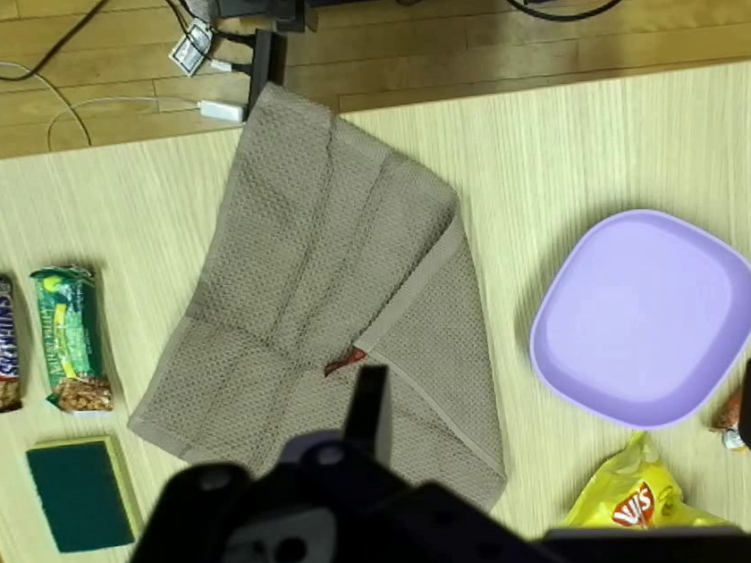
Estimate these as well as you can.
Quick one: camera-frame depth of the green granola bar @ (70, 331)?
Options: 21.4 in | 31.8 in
21.4 in
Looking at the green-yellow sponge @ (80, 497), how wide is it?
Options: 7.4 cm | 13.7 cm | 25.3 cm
7.4 cm
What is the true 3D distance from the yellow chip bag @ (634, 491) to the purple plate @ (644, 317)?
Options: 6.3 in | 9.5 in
6.3 in
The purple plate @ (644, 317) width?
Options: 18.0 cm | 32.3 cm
18.0 cm
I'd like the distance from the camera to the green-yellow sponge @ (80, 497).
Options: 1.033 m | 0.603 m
0.603 m
